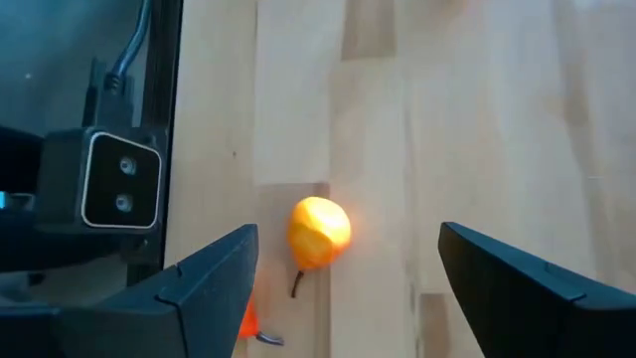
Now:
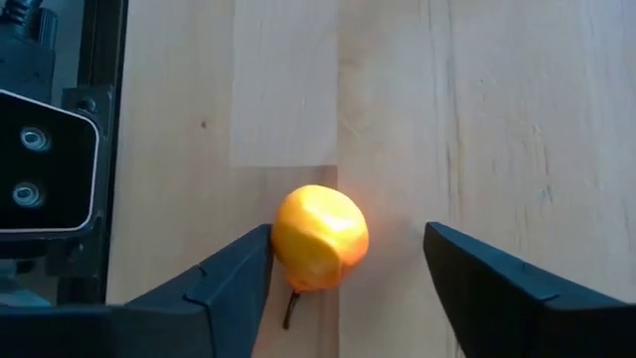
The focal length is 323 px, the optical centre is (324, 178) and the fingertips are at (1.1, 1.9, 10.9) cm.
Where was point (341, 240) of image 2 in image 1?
[333, 233]
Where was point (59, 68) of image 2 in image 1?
[134, 114]
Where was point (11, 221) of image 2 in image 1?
[115, 220]
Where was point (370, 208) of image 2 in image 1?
[352, 211]
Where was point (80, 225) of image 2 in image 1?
[151, 224]
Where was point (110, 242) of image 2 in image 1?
[166, 238]
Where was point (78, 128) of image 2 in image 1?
[152, 159]
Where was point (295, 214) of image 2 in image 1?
[303, 216]
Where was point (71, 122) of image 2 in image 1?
[148, 155]
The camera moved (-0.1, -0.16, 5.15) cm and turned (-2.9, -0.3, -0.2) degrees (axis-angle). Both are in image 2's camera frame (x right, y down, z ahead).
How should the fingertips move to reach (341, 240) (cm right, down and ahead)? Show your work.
Same point in image 1: (333, 233)
Lens distortion: small
Corrected for the turn = (333, 233) rotated by (2.9, 0.3, 0.2) degrees = (334, 216)
Disparity in y = 216 - 240 = -24 px
Pixels from centre = 216 - 178 = 38 px
Depth = (focal length * move down - pixels from centre * move ahead) / disparity = (323 * (-0.16) - 38 * 5.15) / (-24) = (-51.68 - 195.7) / (-24) = -247.38 / (-24) = 10.3 cm
Right of the camera = (x - centre x) * depth / focal length = (341 - 324) * 10.3 / 323 = 0.5 cm
Down from the camera = (y - centre y) * depth / focal length = (240 - 178) * 10.3 / 323 = 2.0 cm
From the fingertips = (right, down, depth) - fingertips = (0.5, 2.0, 10.3) - (1.1, 1.9, 10.9) = (-0.6, 0.1, -0.6) cm
Is that point where the fingertips would close? yes
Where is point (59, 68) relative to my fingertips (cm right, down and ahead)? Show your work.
Same point in image 1: (134, 114)
Lens distortion: small
Corrected for the turn = (134, 114) rotated by (2.9, 0.3, 0.2) degrees = (134, 96)
Disparity in x = 134 - 59 = 75 px
Pixels from centre = 134 - 324 = -190 px
Depth = (focal length * move right - pixels from centre * move ahead) / disparity = (323 * (-0.1) - (-190) * 5.15) / 75 = (-32.3 - (-978.5)) / 75 = 946.2 / 75 = 12.6 cm
Right of the camera ≈ -10.5 cm
Down from the camera ≈ -4.4 cm
From the fingertips = (right, down, depth) - fingertips = (-10.5, -4.4, 12.6) - (1.1, 1.9, 10.9) = (-11.6, -6.3, 1.7) cm
Is that point where the fingertips would close? no
